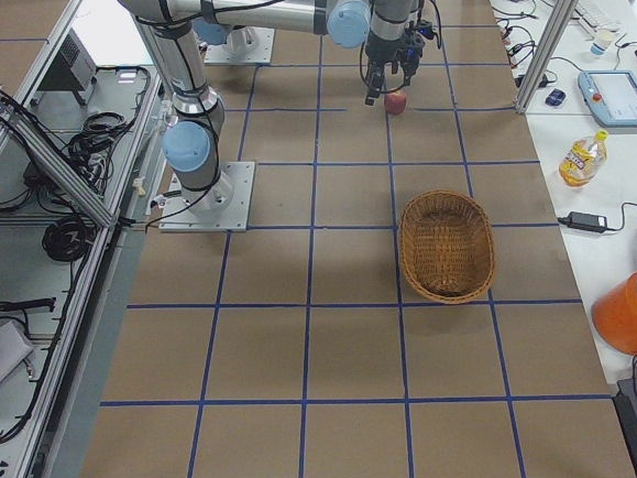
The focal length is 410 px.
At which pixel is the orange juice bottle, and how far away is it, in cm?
(584, 160), 126.2 cm
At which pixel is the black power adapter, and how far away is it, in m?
(593, 221), 1.254 m
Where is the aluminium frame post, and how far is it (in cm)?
(564, 10), 110.1 cm
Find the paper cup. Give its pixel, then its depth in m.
(599, 46), 1.650 m
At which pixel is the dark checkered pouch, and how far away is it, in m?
(556, 97), 1.520 m
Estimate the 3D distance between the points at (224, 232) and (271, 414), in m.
0.522
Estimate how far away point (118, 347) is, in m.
1.010
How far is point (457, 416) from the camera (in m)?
0.928
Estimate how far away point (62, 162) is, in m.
1.645
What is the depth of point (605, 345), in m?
1.077
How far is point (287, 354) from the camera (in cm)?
100.2
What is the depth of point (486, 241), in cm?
108.0
